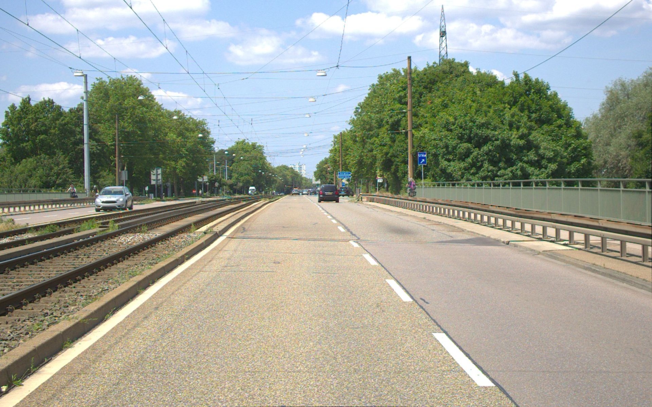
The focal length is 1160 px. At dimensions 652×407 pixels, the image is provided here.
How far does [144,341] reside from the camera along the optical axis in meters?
11.2

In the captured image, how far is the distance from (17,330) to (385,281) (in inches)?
289

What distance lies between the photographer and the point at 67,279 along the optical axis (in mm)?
17492

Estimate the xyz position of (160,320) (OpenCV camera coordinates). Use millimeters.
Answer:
(-1790, 1316, 12746)

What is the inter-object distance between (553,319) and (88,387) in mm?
6240

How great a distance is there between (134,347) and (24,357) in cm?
161

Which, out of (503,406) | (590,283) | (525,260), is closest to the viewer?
(503,406)

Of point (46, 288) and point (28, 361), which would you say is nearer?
point (28, 361)

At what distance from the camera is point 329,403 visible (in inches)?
315

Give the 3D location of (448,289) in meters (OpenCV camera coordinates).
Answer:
(1.75, 1.26, 16.37)

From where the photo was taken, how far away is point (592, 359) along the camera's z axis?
10.3 m

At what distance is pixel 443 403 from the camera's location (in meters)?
7.99

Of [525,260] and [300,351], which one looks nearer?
[300,351]

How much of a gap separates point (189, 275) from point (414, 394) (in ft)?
34.7

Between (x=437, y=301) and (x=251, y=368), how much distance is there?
5.67 metres

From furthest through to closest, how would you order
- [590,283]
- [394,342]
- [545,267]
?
1. [545,267]
2. [590,283]
3. [394,342]

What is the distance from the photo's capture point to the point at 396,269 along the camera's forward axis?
1947cm

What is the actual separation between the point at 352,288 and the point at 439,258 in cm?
655

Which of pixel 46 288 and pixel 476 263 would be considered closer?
pixel 46 288

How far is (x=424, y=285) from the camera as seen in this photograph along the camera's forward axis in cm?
1688

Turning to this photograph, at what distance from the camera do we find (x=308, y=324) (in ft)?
41.0

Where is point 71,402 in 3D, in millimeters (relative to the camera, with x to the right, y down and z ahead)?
(-1767, 1411, 8143)

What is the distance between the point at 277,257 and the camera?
2304cm
